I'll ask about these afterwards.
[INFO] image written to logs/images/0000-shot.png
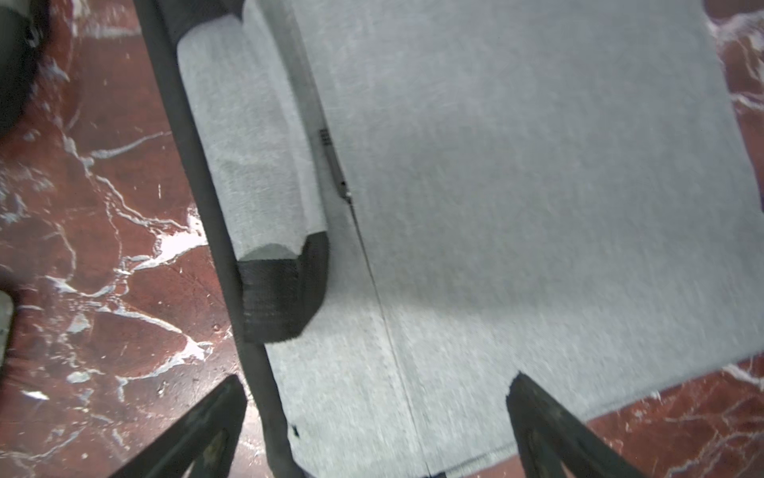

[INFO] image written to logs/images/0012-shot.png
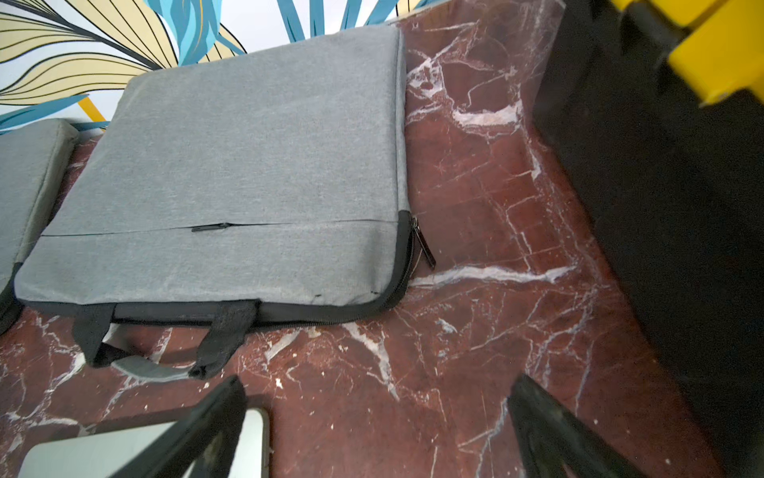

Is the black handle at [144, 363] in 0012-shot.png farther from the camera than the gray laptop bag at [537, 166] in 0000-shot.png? yes
